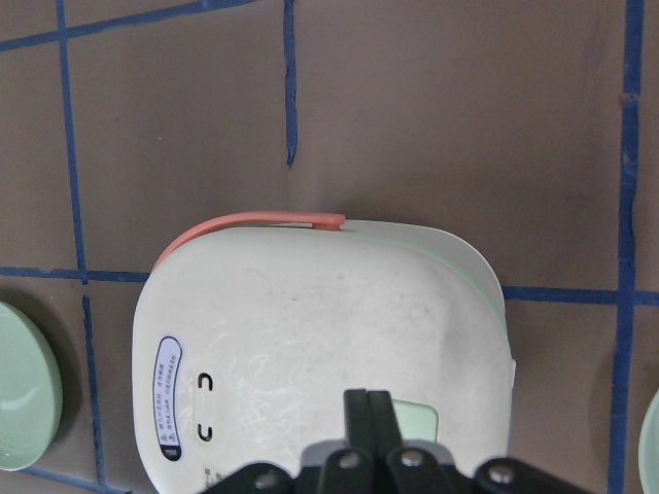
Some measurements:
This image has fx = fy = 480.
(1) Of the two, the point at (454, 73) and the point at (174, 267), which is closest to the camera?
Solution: point at (174, 267)
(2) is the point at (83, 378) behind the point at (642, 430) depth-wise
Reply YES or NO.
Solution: YES
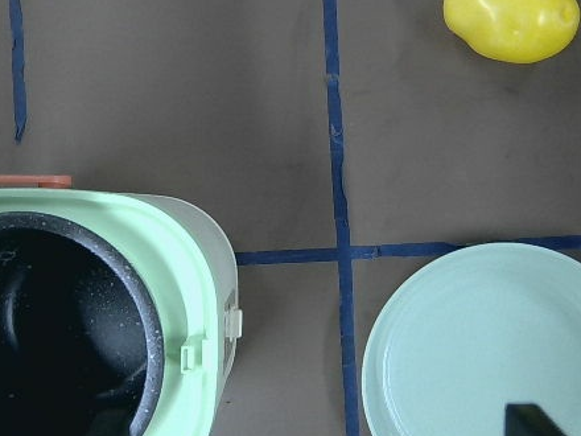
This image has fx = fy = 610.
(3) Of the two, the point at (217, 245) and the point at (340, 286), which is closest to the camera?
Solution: point at (217, 245)
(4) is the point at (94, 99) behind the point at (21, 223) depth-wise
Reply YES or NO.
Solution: YES
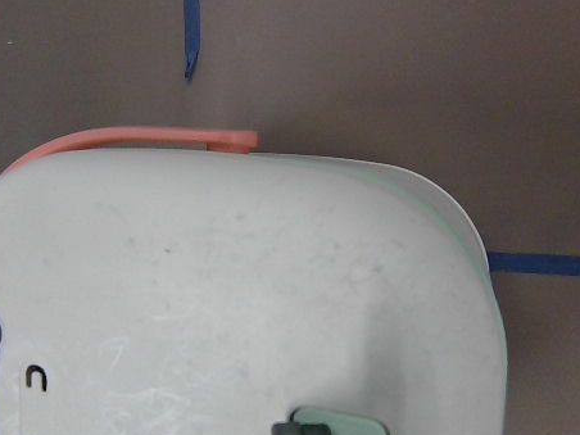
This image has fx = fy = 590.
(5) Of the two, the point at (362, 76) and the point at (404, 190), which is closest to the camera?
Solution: point at (404, 190)
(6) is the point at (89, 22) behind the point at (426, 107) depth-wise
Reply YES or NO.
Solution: YES
